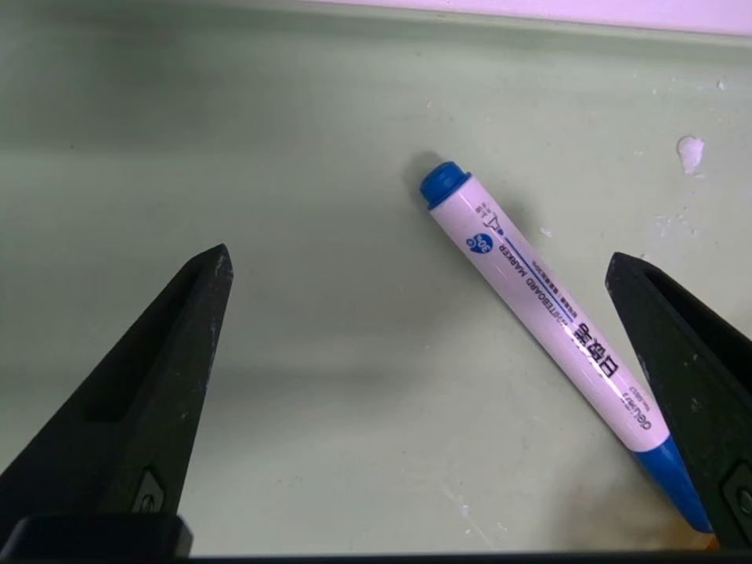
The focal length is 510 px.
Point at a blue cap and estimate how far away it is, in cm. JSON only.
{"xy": [443, 181], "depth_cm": 14.3}
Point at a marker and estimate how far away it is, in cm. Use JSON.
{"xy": [475, 222], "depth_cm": 14.2}
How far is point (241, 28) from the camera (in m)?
0.143
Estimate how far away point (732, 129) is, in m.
0.161
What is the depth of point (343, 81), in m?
0.149
